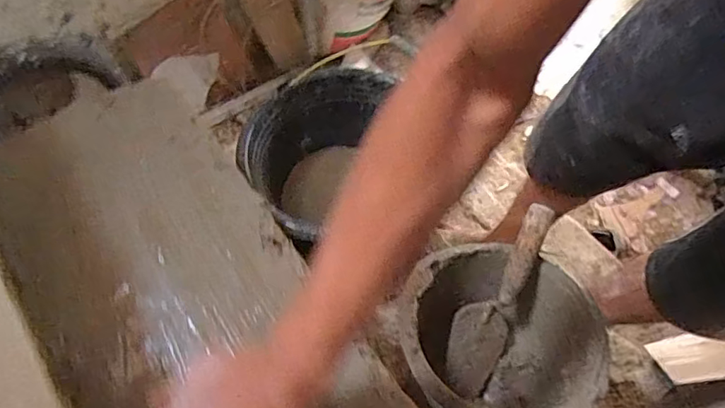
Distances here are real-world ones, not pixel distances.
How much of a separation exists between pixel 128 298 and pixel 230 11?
4.847ft

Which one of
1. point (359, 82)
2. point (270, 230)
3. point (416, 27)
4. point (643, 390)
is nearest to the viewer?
point (270, 230)

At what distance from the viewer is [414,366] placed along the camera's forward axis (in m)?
0.62

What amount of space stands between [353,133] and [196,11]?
1.12 meters

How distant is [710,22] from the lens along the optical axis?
0.55 meters

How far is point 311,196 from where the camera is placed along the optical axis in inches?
37.52

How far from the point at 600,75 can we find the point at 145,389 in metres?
0.65

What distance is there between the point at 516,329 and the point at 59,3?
1480 mm

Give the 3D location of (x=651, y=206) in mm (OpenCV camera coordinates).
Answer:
(995, 8, 1853)

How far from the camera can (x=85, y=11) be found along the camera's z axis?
59.92 inches

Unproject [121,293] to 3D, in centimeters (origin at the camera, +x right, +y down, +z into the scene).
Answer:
(-27.0, 10.0, 58.1)

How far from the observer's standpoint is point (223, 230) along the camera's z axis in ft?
2.02

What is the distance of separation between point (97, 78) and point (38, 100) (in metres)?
0.19

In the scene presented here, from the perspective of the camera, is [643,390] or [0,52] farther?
[0,52]

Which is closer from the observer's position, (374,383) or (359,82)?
(374,383)

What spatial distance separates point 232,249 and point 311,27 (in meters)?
1.48

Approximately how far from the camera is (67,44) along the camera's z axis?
155.0 cm

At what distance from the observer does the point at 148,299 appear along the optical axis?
573 millimetres

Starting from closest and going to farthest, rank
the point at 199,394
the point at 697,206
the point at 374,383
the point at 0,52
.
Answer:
1. the point at 199,394
2. the point at 374,383
3. the point at 0,52
4. the point at 697,206

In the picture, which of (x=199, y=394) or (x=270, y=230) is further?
(x=270, y=230)

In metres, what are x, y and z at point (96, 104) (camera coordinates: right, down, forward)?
(-0.356, -0.133, 0.696)

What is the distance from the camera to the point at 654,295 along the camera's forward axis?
0.74 m

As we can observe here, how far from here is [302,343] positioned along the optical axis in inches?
15.01
